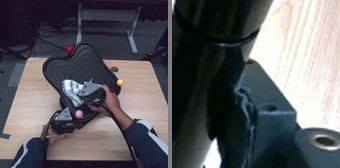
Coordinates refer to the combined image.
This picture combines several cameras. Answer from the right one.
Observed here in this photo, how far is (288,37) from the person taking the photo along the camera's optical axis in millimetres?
194

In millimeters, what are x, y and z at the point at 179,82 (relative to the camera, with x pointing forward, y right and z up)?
(83, -17, 0)

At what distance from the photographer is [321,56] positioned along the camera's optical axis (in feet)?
0.629

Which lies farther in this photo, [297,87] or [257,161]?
[297,87]

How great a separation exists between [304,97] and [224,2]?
0.107 meters

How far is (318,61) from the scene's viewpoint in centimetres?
18.9

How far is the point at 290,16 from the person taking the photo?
20.4 centimetres

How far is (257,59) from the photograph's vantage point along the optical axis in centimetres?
17.8

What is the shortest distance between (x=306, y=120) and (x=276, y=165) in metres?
0.081

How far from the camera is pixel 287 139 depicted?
3.30 inches

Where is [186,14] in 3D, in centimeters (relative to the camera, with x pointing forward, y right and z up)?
(7.4, -1.4, 1.4)

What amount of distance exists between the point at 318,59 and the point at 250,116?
0.113 metres

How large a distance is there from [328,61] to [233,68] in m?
0.114

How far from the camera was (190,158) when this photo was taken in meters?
0.096

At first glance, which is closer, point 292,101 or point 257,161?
point 257,161

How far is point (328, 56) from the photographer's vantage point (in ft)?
0.634

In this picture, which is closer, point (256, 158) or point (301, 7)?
point (256, 158)

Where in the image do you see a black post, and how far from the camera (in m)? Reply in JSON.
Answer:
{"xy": [209, 61], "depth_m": 0.079}
